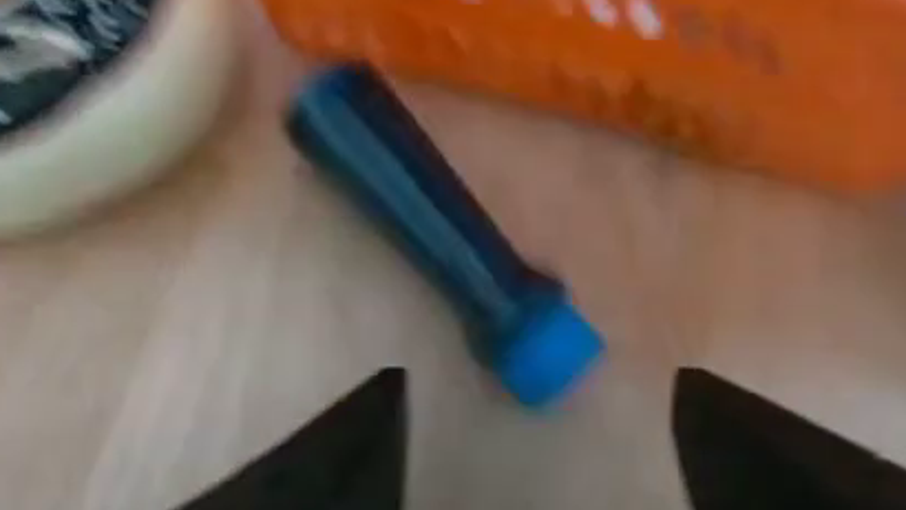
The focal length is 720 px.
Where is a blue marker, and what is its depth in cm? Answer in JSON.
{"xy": [447, 232], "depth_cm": 11.2}
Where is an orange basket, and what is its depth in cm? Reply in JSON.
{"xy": [710, 16], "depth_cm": 10.2}
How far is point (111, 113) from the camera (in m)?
0.106
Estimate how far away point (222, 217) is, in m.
0.125
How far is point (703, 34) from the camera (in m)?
0.106
